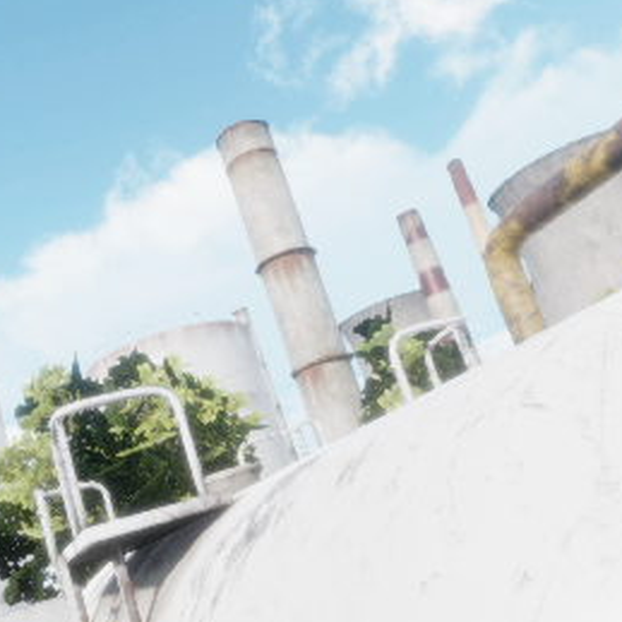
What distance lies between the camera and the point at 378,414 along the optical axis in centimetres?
2231

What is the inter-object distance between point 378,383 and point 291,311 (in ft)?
163

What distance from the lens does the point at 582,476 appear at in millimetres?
1765

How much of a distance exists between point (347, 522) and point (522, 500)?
0.79 meters

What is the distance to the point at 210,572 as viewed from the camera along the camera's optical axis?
148 inches

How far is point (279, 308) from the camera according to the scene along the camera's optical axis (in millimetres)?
72438

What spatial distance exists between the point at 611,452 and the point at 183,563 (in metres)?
3.40

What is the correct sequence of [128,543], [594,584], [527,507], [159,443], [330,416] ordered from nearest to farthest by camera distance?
[594,584] → [527,507] → [128,543] → [159,443] → [330,416]

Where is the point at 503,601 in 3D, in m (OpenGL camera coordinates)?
(0.39, -0.62, -1.66)

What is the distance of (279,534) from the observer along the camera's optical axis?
120 inches

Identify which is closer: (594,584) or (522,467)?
(594,584)

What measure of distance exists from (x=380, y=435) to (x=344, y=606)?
2.95 ft

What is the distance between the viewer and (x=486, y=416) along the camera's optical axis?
6.79ft

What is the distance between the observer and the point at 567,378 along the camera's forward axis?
79.6 inches

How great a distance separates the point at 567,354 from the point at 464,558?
0.64 m

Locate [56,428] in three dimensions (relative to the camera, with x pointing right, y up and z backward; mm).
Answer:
(-1680, -783, -4787)

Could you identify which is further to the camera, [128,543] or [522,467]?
[128,543]

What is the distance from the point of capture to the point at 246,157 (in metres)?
75.6

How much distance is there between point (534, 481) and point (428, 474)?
1.24 ft

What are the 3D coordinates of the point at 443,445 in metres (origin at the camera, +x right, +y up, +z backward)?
(0.35, -0.38, -2.19)

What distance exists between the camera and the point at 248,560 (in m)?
3.22

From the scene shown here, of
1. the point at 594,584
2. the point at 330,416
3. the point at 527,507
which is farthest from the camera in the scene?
the point at 330,416

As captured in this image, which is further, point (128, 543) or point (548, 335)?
point (128, 543)
